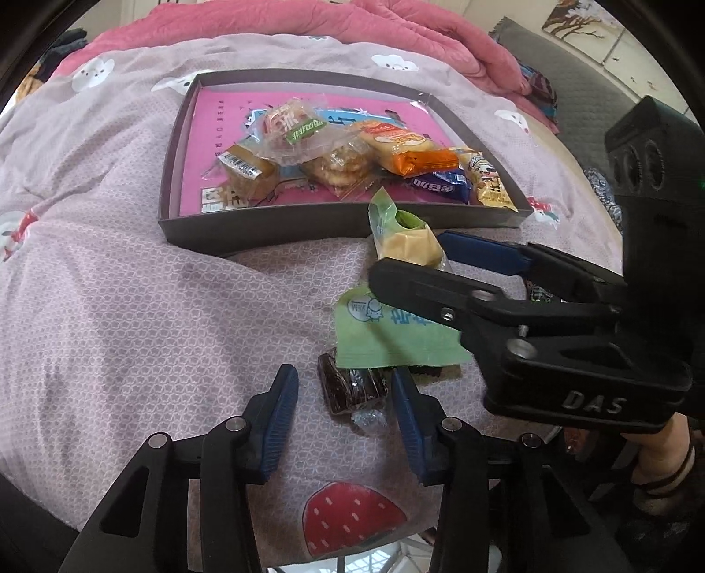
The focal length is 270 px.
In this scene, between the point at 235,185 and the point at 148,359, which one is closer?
the point at 148,359

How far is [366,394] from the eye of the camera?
0.114 meters

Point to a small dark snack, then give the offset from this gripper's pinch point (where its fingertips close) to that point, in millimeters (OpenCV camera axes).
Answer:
(352, 388), offset (3, 3, -16)

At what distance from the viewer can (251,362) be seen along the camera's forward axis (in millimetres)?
117

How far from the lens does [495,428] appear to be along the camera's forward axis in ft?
0.452

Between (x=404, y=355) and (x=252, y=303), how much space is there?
0.254ft

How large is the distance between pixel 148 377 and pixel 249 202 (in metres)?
0.112

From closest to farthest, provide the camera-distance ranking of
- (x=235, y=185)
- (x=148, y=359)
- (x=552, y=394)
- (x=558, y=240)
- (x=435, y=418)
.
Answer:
(x=552, y=394)
(x=435, y=418)
(x=148, y=359)
(x=235, y=185)
(x=558, y=240)

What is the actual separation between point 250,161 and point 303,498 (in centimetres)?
18.3

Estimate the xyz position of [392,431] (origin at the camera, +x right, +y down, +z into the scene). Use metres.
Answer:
(0.023, 0.064, 0.123)

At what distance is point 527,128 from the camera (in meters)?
0.404

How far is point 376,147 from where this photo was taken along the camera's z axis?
161mm

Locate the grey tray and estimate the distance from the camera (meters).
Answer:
(273, 227), 0.134 meters

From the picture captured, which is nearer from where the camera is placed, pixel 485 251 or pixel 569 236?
pixel 485 251

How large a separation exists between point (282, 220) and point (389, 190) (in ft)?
0.336

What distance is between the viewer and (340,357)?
4.49 inches

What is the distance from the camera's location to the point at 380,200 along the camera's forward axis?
5.46 inches

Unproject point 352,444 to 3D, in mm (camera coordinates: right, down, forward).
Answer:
(3, 68, 117)

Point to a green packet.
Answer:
[388,339]

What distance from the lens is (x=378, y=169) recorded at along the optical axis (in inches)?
7.02
